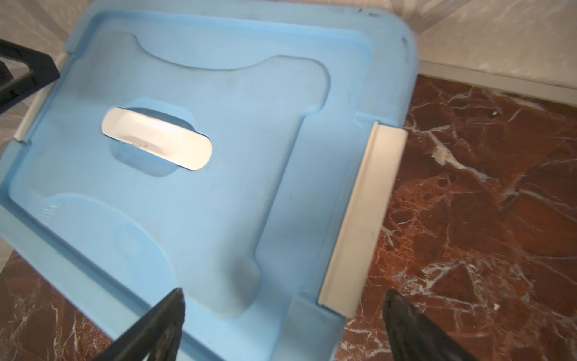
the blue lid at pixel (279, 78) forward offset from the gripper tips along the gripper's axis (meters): 0.092
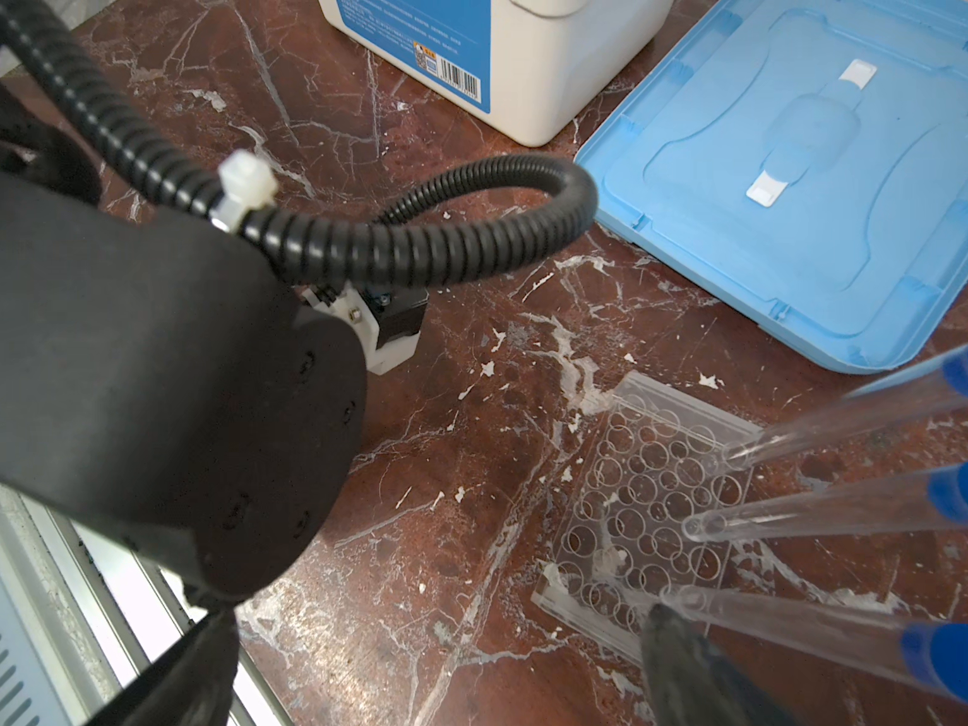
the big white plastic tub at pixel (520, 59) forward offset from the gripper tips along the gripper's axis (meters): 0.284
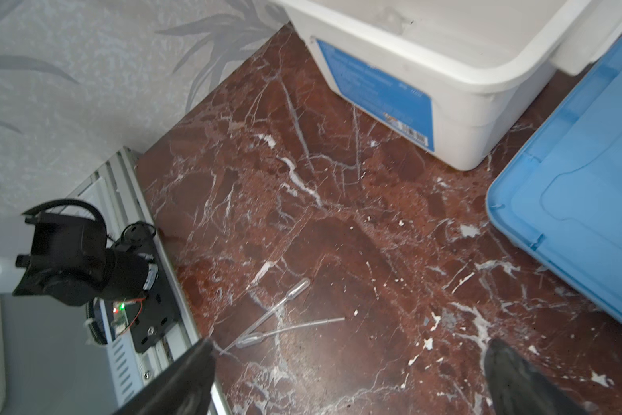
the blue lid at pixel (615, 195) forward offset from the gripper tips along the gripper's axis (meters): 0.184
